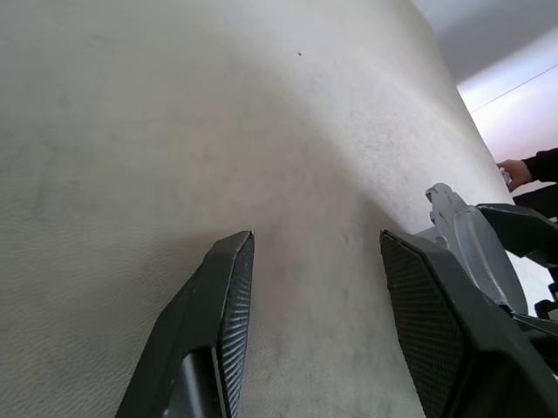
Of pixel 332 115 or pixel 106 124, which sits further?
pixel 332 115

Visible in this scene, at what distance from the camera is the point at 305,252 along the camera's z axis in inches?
4.98

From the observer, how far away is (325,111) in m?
0.19

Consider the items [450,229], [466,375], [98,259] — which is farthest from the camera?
[450,229]

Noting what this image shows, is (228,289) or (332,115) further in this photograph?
(332,115)

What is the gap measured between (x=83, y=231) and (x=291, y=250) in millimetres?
66

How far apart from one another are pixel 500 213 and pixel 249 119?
145 mm

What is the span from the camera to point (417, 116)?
0.31 metres

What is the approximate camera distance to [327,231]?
0.464 ft

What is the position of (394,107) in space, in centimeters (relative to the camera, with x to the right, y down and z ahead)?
(9.1, -8.2, 27.3)

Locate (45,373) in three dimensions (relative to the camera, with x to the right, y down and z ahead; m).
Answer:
(-0.046, 0.032, 0.066)

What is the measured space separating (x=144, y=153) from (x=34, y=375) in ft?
0.20

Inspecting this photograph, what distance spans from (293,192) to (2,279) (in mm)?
96

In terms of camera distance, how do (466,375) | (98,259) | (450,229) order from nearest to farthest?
(466,375)
(98,259)
(450,229)

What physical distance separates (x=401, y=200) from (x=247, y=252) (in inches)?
5.37

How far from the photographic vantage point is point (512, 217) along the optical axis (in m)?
0.19

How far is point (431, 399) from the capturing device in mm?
70

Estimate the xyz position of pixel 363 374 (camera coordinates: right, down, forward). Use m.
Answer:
(0.028, 0.057, 0.117)

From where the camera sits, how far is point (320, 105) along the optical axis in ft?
0.62

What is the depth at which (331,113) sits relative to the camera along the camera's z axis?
192 mm

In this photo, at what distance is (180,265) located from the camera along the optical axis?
93 millimetres

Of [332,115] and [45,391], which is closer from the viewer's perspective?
[45,391]

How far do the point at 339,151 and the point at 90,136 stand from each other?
0.12 metres
